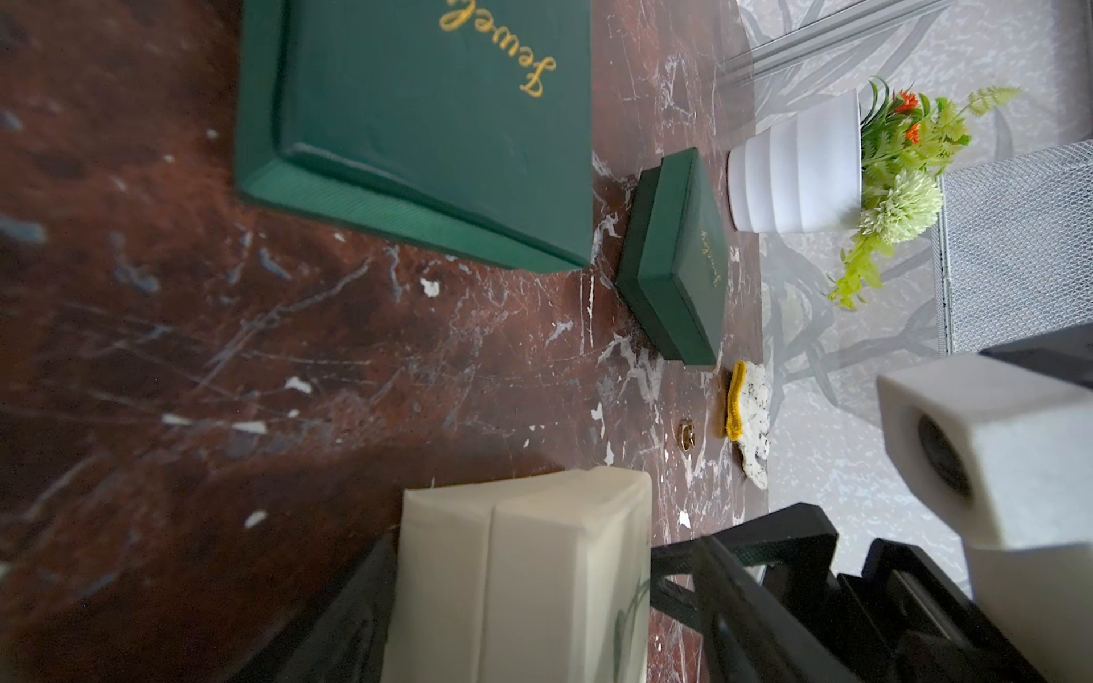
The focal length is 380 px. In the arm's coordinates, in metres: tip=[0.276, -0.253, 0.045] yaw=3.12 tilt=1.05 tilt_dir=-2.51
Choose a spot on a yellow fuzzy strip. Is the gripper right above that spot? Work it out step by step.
Yellow fuzzy strip: pixel (735, 402)
Where the gripper would land: (544, 557)
Gap right in the picture ≈ 0.357 m
Gap up in the picture ≈ 0.016 m
Picture right, in the arm's axes = (cos(yaw), sin(yaw)) = (cos(3.12), sin(3.12)) = (-1.000, 0.022)
Picture up, in the arm's axes = (-sin(yaw), cos(yaw)) = (-0.022, -1.000)
Move = gap right · picture right + gap up · picture up = 0.357 · (-1.000, 0.022) + 0.016 · (-0.022, -1.000) = (-0.357, -0.008) m
Target = tip + move = (0.276, -0.253) + (-0.357, -0.008) = (-0.081, -0.261) m
Length of the move = √((-0.357)² + (-0.008)²) = 0.357 m
Lined up (within 0.02 m)? 0.357 ≥ 0.02, so no
